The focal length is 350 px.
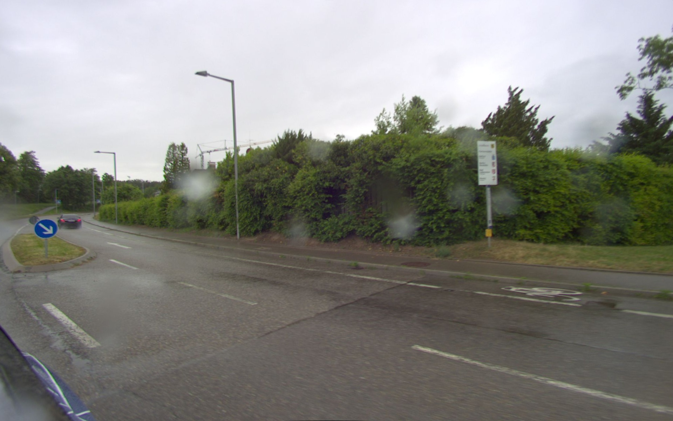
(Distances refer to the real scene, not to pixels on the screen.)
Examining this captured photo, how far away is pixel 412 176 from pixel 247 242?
9770 mm

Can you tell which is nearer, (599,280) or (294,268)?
(599,280)

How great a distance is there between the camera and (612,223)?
12.5m

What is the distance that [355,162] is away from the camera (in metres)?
14.3

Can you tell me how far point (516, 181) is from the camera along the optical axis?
1059 centimetres

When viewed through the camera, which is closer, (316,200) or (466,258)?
(466,258)

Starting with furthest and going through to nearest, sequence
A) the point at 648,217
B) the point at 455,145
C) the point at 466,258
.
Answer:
the point at 648,217 → the point at 455,145 → the point at 466,258

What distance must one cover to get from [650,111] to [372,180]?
27131 mm

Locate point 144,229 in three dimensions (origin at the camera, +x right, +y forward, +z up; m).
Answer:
(-18.13, 33.97, -1.90)

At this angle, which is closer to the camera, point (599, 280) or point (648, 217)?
point (599, 280)

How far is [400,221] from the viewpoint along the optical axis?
1129cm

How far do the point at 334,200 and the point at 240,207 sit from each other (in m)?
5.29

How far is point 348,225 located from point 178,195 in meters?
23.0

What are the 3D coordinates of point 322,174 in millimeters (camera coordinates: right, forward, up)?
(-362, 13899, 1356)

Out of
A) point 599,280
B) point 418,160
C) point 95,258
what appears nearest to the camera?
point 599,280

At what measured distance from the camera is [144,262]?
37.2 ft

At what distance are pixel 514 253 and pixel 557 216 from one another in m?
3.60

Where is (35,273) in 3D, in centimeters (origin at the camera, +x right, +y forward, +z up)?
(-801, 947, -168)

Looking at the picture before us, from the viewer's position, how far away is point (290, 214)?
51.4 ft

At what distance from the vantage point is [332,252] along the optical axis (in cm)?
1280

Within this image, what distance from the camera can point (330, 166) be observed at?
1357 centimetres

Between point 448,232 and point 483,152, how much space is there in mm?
2395

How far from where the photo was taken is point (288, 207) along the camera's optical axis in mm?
15625
